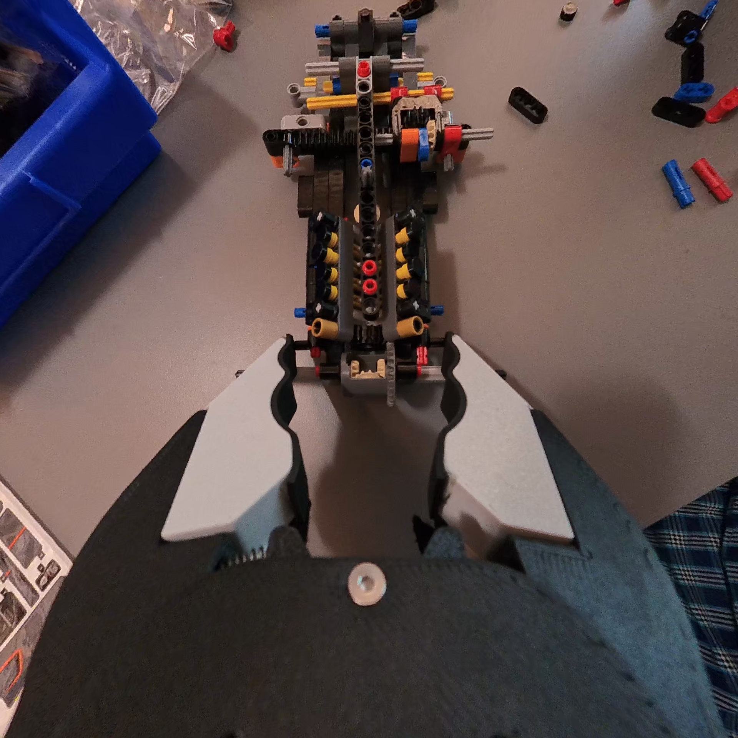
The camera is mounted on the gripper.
> Which is nearer in depth, point [17, 182] or point [137, 515]?
Point [137, 515].
> how far is point [508, 269] from point [190, 358] in real life
Around 0.180m.
> Could you estimate how far point [80, 86] is from the camera?
Around 0.138m.
